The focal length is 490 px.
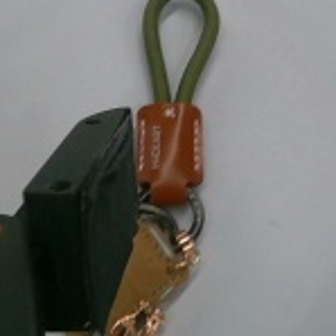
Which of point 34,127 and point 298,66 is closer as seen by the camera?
point 34,127

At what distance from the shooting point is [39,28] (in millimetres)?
214

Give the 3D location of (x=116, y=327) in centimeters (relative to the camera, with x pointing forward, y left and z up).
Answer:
(16.5, 1.6, -5.2)

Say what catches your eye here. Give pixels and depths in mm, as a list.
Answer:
- key fob [170, 138]: 188 mm

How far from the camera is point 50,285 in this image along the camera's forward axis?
8.3 centimetres

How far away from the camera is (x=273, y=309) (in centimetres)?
17.8

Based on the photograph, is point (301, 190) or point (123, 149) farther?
point (301, 190)

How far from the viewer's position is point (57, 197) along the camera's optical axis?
0.078 metres

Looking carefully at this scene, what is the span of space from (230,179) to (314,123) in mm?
48

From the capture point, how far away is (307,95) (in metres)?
0.216

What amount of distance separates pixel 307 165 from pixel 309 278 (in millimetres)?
47

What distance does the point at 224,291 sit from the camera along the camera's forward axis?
179mm

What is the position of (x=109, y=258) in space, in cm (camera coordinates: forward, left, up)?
(9.1, 1.0, -1.6)

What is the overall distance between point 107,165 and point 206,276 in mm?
101

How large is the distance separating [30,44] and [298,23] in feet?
0.404

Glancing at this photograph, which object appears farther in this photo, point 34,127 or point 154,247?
point 34,127

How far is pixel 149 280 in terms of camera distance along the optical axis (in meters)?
0.170

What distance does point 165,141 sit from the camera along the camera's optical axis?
18.8cm
